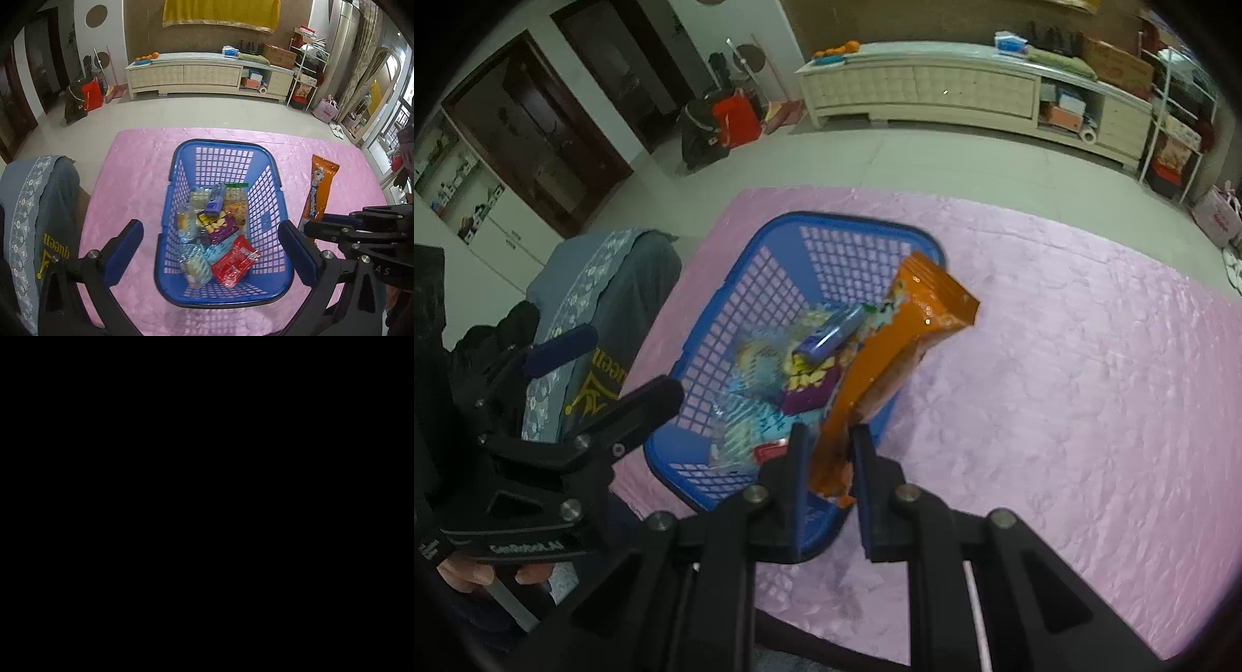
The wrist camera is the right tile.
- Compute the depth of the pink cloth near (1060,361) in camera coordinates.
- ~0.260 m
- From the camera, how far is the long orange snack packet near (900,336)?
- ~0.094 m
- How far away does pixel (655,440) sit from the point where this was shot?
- ~0.223 m
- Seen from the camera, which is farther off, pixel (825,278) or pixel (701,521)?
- pixel (825,278)
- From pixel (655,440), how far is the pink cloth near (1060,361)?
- ~0.385 m
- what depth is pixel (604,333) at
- ~0.579 m
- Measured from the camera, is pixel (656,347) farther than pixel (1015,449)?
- yes
